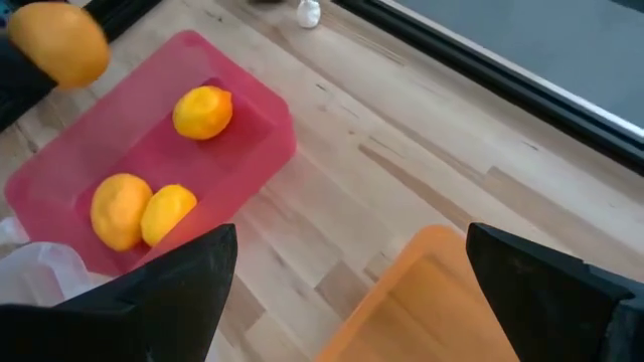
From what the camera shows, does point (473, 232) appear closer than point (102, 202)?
Yes

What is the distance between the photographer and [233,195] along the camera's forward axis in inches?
12.51

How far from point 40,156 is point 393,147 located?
0.366 meters

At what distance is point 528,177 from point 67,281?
36.3cm

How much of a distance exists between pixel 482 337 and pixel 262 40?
413 mm

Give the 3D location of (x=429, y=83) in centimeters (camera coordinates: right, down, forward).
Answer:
(11.1, -10.9, 36.1)

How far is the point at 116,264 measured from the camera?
1.127ft

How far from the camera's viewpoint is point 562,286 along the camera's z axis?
6.9 cm

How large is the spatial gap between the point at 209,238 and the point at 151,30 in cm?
50.6

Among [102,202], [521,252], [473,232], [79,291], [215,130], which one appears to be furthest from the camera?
[215,130]

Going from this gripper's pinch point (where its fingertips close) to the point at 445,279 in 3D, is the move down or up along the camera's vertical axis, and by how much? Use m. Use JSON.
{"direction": "down", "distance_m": 0.067}

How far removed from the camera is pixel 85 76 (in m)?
0.227

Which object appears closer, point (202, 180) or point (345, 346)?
point (345, 346)

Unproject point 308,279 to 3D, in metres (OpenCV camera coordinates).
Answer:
(-0.019, 0.091, 0.308)

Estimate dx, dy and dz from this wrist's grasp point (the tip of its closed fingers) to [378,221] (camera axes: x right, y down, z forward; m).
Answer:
(0.038, 0.019, 0.207)

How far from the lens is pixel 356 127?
0.358m

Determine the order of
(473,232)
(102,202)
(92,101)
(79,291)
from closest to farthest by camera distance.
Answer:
(473,232) < (79,291) < (102,202) < (92,101)

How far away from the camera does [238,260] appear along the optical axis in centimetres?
32.6

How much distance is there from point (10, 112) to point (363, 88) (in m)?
0.483

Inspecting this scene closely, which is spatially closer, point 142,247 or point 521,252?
point 521,252

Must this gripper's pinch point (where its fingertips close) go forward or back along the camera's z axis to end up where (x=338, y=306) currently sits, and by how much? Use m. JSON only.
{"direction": "forward", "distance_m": 0.186}

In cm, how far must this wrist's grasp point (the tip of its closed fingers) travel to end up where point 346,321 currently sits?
20.8

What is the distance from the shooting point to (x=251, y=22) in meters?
0.445

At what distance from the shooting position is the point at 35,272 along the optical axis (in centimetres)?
19.5

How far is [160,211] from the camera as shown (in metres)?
0.308

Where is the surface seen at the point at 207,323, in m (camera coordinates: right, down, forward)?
(-0.031, 0.037, 0.085)

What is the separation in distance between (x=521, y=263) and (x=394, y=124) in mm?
282
